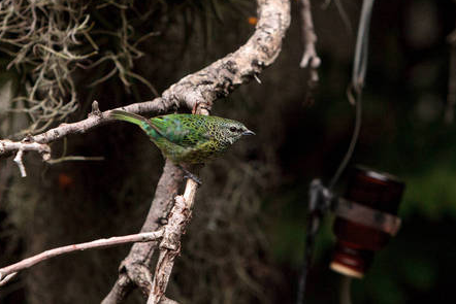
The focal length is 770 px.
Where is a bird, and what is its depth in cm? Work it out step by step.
Position in the image: (188, 135)
Edges: (109, 116), (254, 134)
Span in the image = sqrt((254 - 109)^2 + (134 - 116)^2) = 146 px
Actual span ≈ 12.5 cm
Distance from the camera = focal length * actual span / span in the image = 770 * 12.5 / 146 = 65.9 cm
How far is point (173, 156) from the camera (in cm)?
66.0
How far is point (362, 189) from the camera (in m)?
0.822
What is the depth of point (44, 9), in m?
0.769
